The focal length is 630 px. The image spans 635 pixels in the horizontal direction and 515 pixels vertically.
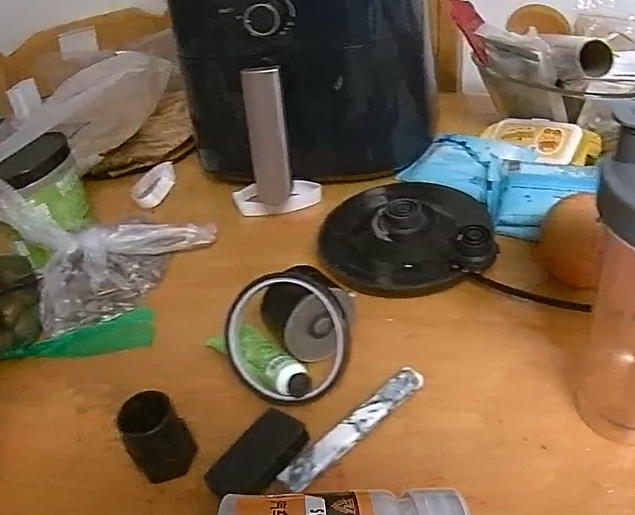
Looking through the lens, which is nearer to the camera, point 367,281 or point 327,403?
point 327,403

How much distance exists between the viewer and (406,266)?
1.626 ft

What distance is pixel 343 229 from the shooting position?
1.802ft

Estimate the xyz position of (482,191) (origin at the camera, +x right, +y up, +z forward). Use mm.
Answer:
(149, 64, 565)

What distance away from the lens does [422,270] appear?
490mm

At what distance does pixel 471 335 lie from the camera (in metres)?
0.45

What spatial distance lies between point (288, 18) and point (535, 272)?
1.006ft

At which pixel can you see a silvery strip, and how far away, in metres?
(354, 430), 0.382 metres

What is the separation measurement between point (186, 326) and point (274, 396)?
0.414ft

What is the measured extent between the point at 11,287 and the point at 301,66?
0.33 meters

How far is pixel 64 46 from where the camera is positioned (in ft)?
3.22

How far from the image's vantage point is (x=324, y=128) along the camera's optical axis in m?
0.60

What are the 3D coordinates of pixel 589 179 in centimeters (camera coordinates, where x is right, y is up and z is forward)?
(23.6, 7.7, 52.1)

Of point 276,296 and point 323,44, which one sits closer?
point 276,296

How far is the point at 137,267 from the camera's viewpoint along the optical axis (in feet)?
1.83

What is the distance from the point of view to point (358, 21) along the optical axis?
1.787 feet

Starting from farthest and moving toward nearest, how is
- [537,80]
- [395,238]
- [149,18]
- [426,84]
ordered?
[149,18] > [426,84] > [537,80] > [395,238]

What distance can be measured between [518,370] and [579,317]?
7.7 centimetres
